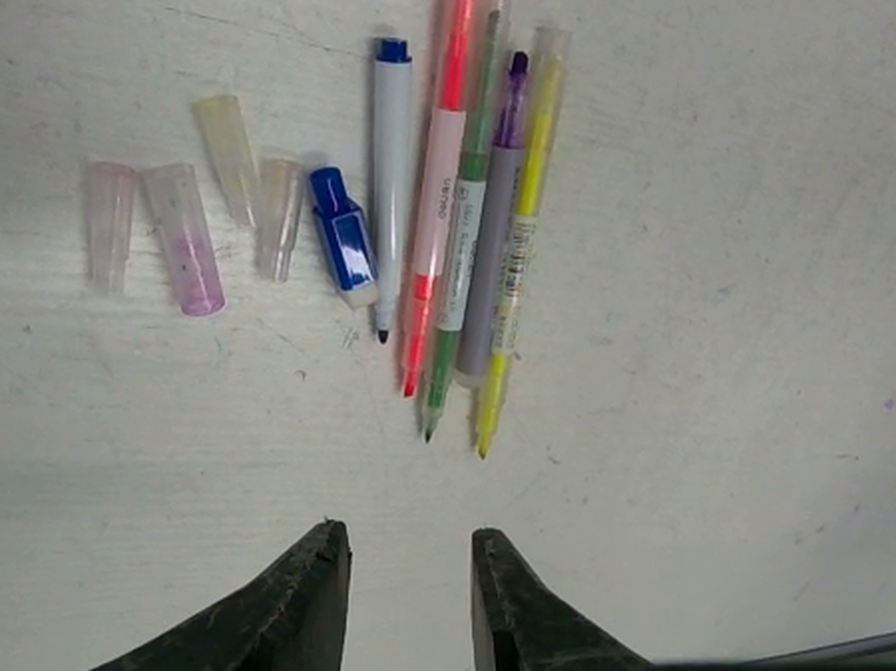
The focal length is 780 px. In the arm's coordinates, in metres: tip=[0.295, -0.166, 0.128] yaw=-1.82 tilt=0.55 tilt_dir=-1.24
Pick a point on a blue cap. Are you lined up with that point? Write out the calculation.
Blue cap: pixel (341, 220)
Going straight down, the gripper lands at: (245, 322)
Offset right in the image ~ 0.028 m
Offset up in the image ~ 0.030 m
Image right, in the arm's axes = (cos(yaw), sin(yaw)) = (cos(-1.82), sin(-1.82)) = (-0.247, -0.969)
Image up, in the arm's axes = (-sin(yaw), cos(yaw)) = (0.969, -0.247)
Move = offset right * image right + offset up * image up = 0.028 * (-0.247, -0.969) + 0.030 * (0.969, -0.247) = (0.022, -0.035) m
New position = tip + move = (0.295, -0.166) + (0.022, -0.035) = (0.317, -0.201) m
Distance to move = sqrt(0.022**2 + (-0.035)**2) = 0.041 m
Lined up (within 0.02 m)? 0.041 >= 0.02, so no
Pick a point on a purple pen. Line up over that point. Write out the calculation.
Purple pen: pixel (510, 138)
Going straight down, the gripper lands at: (245, 322)
Offset right in the image ~ 0.083 m
Offset up in the image ~ 0.046 m
Image right, in the arm's axes = (cos(yaw), sin(yaw)) = (cos(-1.82), sin(-1.82)) = (-0.247, -0.969)
Image up, in the arm's axes = (-sin(yaw), cos(yaw)) = (0.969, -0.247)
Move = offset right * image right + offset up * image up = 0.083 * (-0.247, -0.969) + 0.046 * (0.969, -0.247) = (0.024, -0.092) m
New position = tip + move = (0.295, -0.166) + (0.024, -0.092) = (0.319, -0.258) m
Distance to move = sqrt(0.024**2 + (-0.092)**2) = 0.095 m
Lined up to begin with (within 0.02 m)? 0.095 >= 0.02, so no
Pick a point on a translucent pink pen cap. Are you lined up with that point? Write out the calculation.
Translucent pink pen cap: pixel (168, 184)
Going straight down, the gripper lands at: (245, 322)
Offset right in the image ~ -0.015 m
Offset up in the image ~ 0.043 m
Image right, in the arm's axes = (cos(yaw), sin(yaw)) = (cos(-1.82), sin(-1.82)) = (-0.247, -0.969)
Image up, in the arm's axes = (-sin(yaw), cos(yaw)) = (0.969, -0.247)
Move = offset right * image right + offset up * image up = -0.015 * (-0.247, -0.969) + 0.043 * (0.969, -0.247) = (0.045, 0.004) m
New position = tip + move = (0.295, -0.166) + (0.045, 0.004) = (0.340, -0.162) m
Distance to move = sqrt(0.045**2 + 0.004**2) = 0.045 m
Lined up (within 0.02 m)? 0.045 >= 0.02, so no
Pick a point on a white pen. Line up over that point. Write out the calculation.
White pen: pixel (391, 58)
Going straight down, the gripper lands at: (245, 322)
Offset right in the image ~ 0.046 m
Offset up in the image ~ 0.070 m
Image right, in the arm's axes = (cos(yaw), sin(yaw)) = (cos(-1.82), sin(-1.82)) = (-0.247, -0.969)
Image up, in the arm's axes = (-sin(yaw), cos(yaw)) = (0.969, -0.247)
Move = offset right * image right + offset up * image up = 0.046 * (-0.247, -0.969) + 0.070 * (0.969, -0.247) = (0.056, -0.062) m
New position = tip + move = (0.295, -0.166) + (0.056, -0.062) = (0.351, -0.228) m
Distance to move = sqrt(0.056**2 + (-0.062)**2) = 0.084 m
Lined up to begin with (within 0.02 m)? 0.084 >= 0.02, so no
